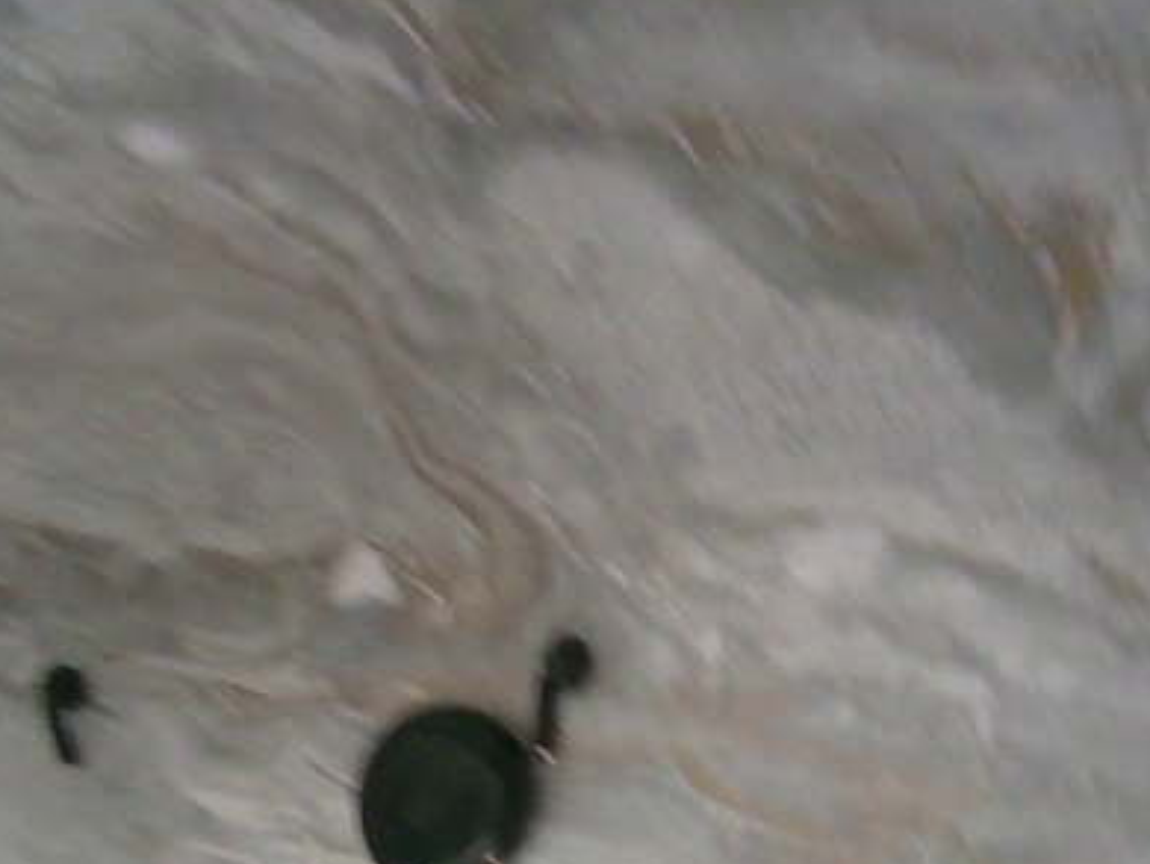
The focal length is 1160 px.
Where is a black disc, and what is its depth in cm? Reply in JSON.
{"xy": [449, 782], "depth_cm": 28.7}
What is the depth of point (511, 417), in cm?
31.8
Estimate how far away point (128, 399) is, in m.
0.375
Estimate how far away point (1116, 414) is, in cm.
25.7
